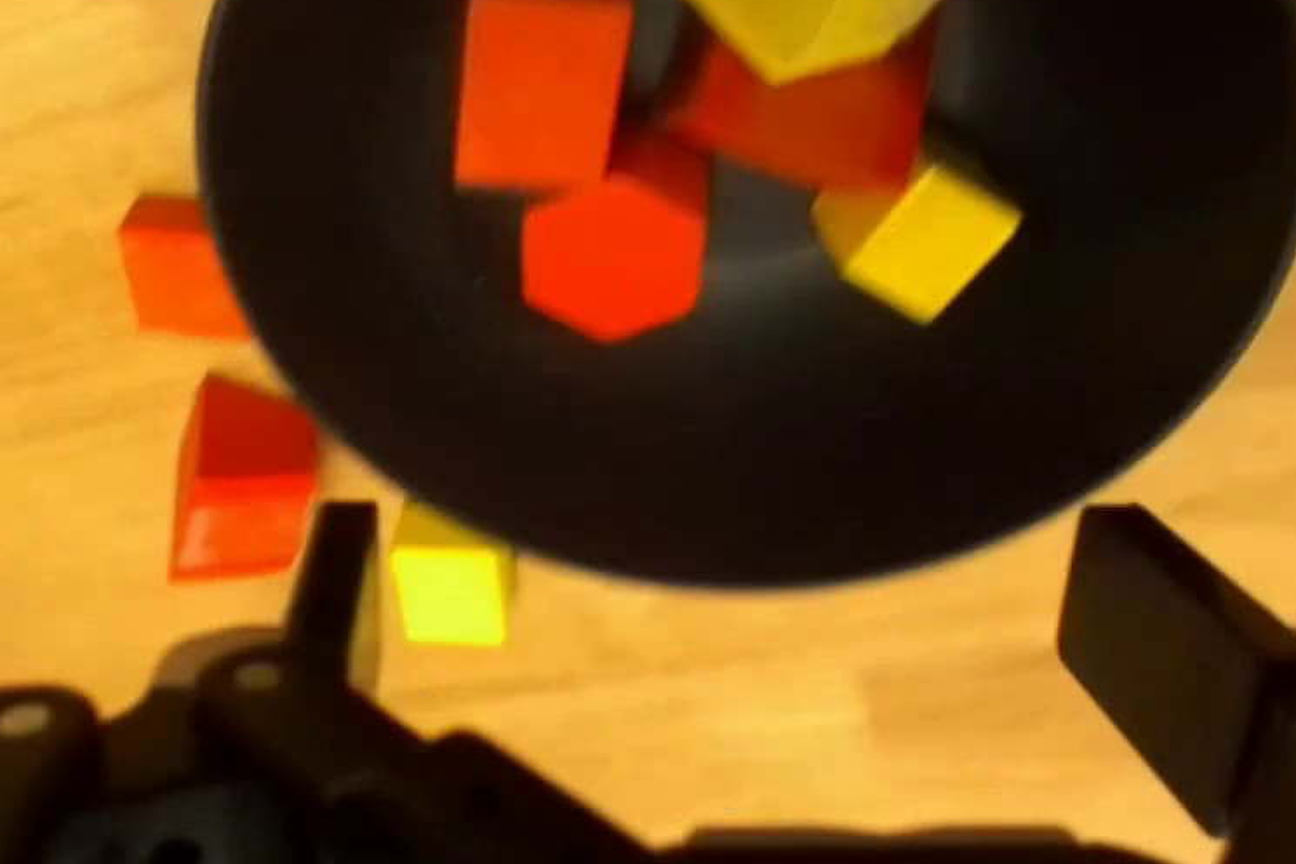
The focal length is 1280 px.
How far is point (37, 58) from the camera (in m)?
0.274
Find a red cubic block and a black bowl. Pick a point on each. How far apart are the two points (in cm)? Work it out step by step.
Red cubic block: at (550, 0), depth ≈ 20.7 cm
Black bowl: at (799, 438), depth ≈ 27.1 cm
Gap in the image plane ≈ 9.0 cm
Depth gap = 27.1 − 20.7 = 6.4 cm
Straight-line distance = √(gap in the image plane² + depth gap²) = √(9.0² + 6.4²) = 11.0 cm
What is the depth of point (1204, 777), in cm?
13.1
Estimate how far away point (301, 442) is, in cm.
32.2
